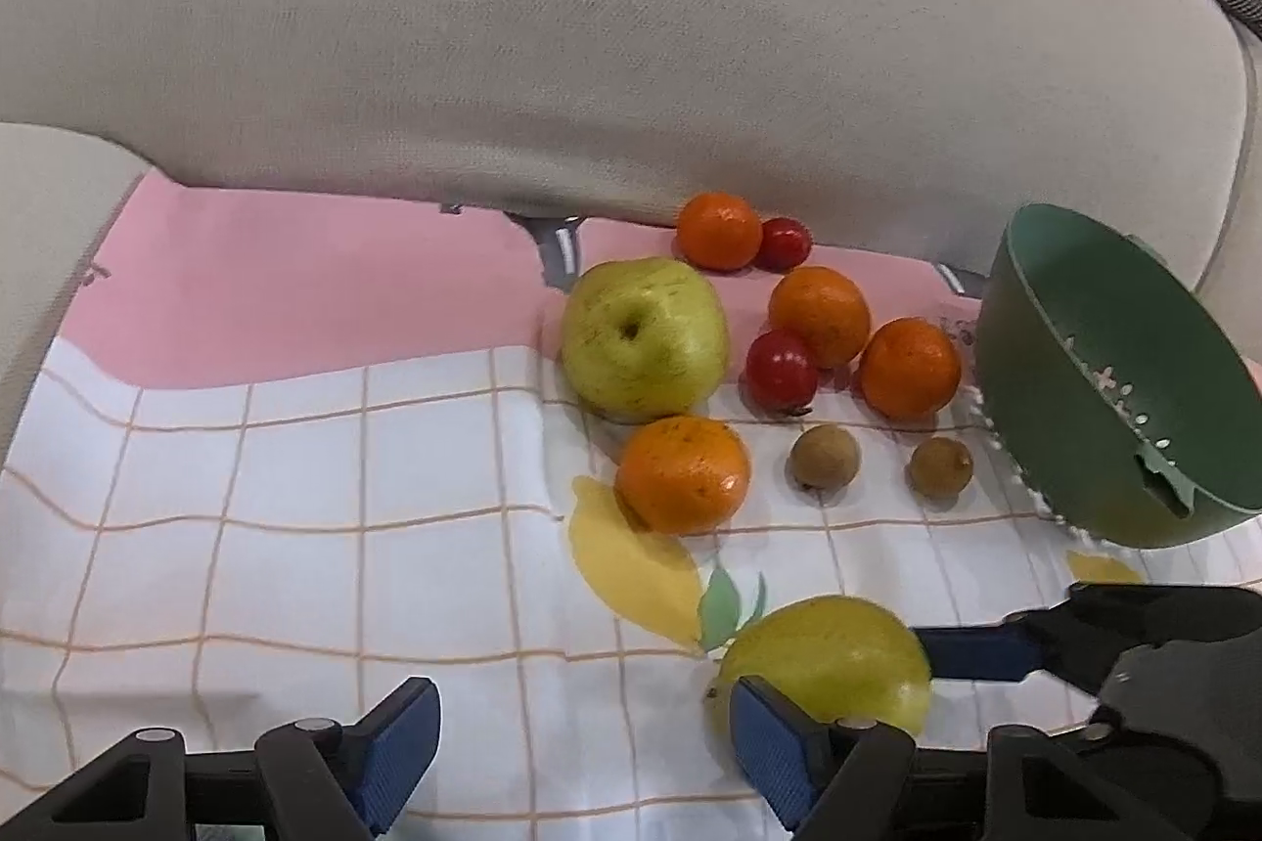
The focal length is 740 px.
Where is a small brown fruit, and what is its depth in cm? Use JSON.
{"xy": [826, 459], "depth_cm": 27.4}
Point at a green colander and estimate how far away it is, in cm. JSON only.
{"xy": [1119, 445], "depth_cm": 23.8}
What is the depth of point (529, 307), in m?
0.290
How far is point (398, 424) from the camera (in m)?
0.251
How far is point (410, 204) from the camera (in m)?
0.337
